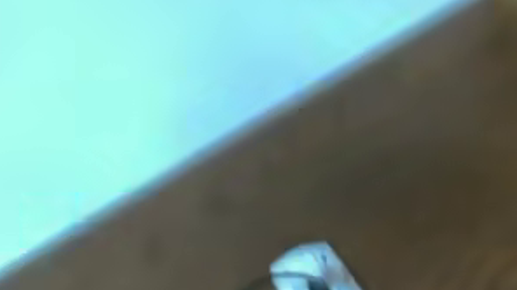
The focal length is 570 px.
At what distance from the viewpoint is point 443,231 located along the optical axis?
0.567 metres

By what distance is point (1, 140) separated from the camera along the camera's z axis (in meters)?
0.598

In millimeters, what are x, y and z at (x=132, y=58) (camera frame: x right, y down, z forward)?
(-131, -90, 604)

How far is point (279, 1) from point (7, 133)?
0.321 meters

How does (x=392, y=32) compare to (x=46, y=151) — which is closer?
(x=46, y=151)

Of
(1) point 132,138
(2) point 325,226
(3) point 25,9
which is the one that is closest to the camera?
(3) point 25,9

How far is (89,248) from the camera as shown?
688 mm

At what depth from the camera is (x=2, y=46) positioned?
0.540 metres

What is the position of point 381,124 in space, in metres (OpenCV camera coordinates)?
(0.148, -0.024, 0.673)

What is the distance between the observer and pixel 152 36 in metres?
0.598

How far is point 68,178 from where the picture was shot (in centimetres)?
66.7

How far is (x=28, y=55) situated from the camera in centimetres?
55.5

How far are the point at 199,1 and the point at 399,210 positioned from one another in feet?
0.994

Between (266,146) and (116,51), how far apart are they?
0.706 feet

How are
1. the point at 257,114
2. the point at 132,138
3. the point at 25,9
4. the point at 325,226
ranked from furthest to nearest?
the point at 257,114 → the point at 132,138 → the point at 325,226 → the point at 25,9

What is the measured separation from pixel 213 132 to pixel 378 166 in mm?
210

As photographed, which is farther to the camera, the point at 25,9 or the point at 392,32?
the point at 392,32

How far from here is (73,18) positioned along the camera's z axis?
552 mm

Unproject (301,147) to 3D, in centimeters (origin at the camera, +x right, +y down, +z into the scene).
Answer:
(5.3, 0.4, 68.8)

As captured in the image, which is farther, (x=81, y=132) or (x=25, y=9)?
(x=81, y=132)

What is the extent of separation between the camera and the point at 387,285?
549 millimetres

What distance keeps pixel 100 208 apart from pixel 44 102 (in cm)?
17.4

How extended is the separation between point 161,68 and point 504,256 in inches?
15.85
